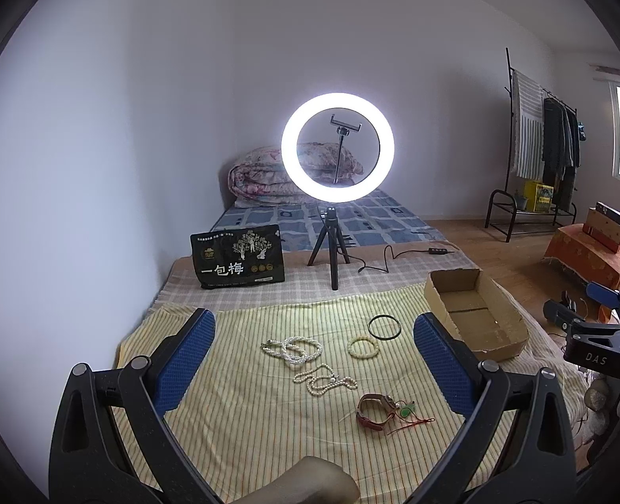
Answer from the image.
Query: The striped cloth at (239,421) is how far from the camera?
(A) 0.54 m
(B) 0.29 m
(C) 0.16 m
(D) 0.98 m
Result: B
Query: Range to the spot at (327,270)?
(A) 0.69 m
(B) 1.57 m
(C) 1.04 m
Result: A
Query: Verify: the spot at (384,42) has smaller depth from the camera than the spot at (470,178).
(A) Yes
(B) No
Result: A
Query: Please give distance of the striped cloth at (239,421) from the spot at (510,235).
(A) 1.05 m
(B) 2.16 m
Result: B
